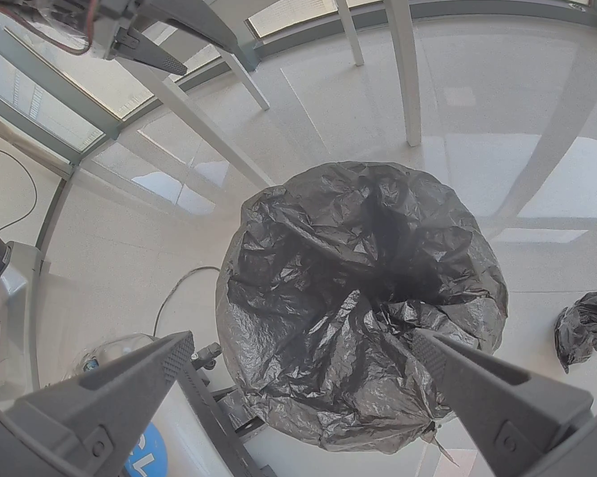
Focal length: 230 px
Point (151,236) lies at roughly 74.6 cm from the camera.
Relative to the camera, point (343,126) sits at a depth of 53.0 cm.
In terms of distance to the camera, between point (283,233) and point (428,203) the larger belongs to point (283,233).
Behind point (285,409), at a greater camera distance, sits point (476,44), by 26.4 cm.
